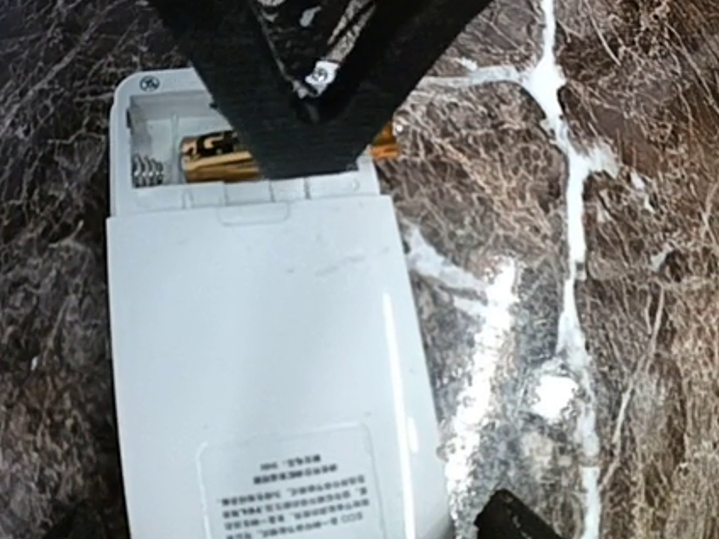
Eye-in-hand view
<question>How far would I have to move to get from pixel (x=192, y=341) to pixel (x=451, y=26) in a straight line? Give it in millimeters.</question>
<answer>64 mm</answer>
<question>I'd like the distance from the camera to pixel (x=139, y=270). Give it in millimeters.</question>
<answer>96 mm</answer>
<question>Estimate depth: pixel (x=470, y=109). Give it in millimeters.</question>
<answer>144 mm</answer>
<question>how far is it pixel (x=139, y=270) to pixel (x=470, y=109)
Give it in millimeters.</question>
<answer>92 mm</answer>
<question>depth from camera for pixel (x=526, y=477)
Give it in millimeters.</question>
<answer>118 mm</answer>
